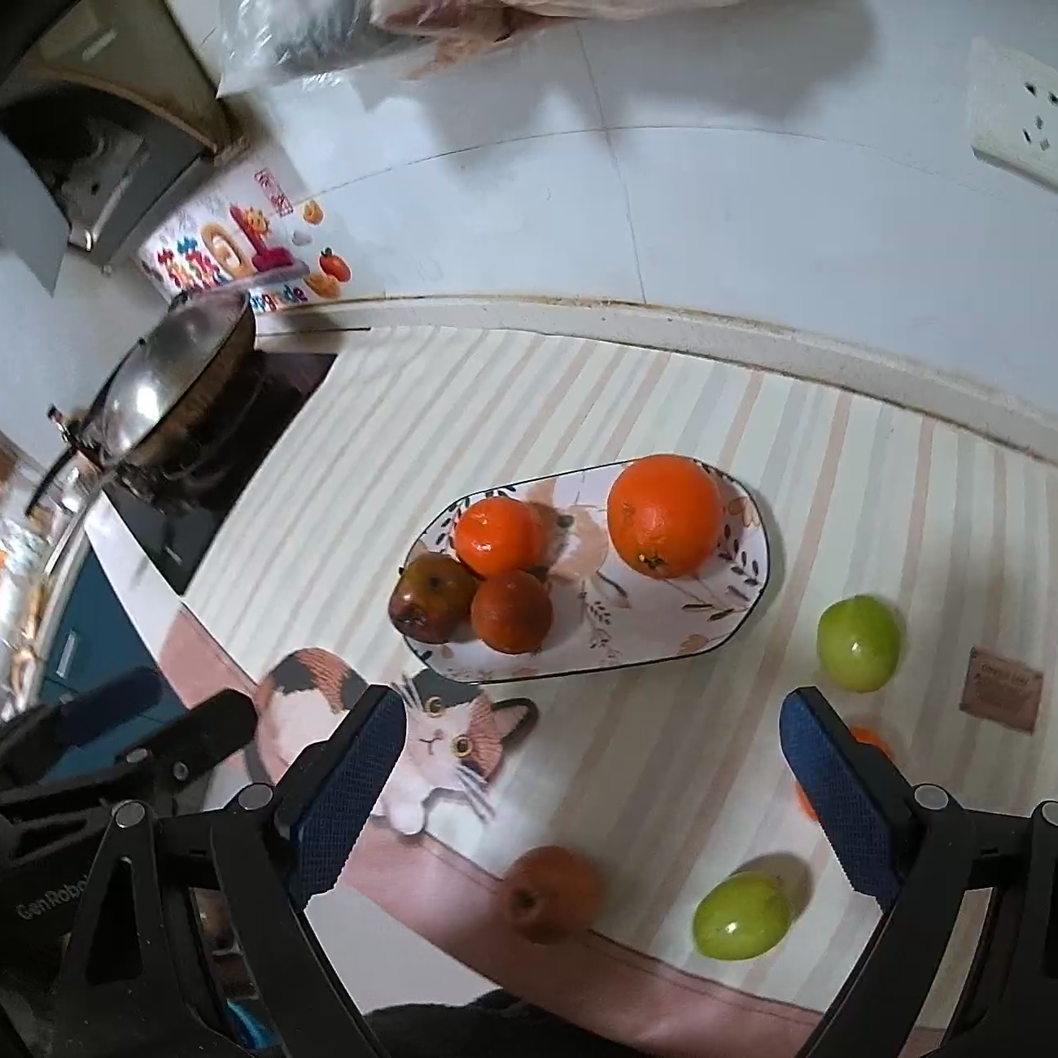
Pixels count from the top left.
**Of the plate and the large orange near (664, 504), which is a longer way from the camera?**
The plate

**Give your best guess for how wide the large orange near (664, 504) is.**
73 mm

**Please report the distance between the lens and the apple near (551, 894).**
233 mm

